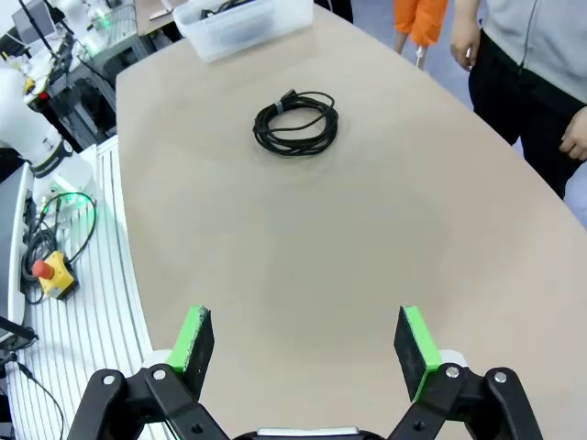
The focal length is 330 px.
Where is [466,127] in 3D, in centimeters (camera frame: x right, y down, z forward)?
(27.5, -15.9, 47.1)

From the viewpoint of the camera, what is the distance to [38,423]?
0.475 meters

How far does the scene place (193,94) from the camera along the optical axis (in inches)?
25.25

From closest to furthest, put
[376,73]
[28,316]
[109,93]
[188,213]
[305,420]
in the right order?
[305,420] → [188,213] → [376,73] → [28,316] → [109,93]

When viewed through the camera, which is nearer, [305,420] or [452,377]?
[452,377]

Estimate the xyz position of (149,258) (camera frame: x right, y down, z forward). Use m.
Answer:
(-0.212, 0.045, 0.454)

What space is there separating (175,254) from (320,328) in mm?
228

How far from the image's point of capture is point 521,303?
327mm

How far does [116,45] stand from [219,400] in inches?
69.86

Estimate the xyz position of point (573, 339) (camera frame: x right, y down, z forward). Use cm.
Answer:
(33.9, 13.7, 28.6)

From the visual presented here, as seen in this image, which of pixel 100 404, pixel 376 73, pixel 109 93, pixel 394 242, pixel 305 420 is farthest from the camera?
pixel 109 93

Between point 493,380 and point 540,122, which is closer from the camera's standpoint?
point 493,380

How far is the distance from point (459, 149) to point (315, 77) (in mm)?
306

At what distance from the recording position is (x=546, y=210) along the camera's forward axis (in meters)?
0.375

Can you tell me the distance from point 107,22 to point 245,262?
226.5 cm

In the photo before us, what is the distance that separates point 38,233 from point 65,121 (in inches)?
50.90

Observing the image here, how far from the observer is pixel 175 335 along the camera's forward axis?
15.27 inches

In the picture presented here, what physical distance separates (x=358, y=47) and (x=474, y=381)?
696 millimetres

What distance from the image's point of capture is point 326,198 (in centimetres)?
45.0

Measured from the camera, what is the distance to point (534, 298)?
32.5 cm

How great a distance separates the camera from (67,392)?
50.7 cm

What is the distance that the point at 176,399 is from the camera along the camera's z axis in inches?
3.60

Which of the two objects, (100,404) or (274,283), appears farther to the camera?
(274,283)
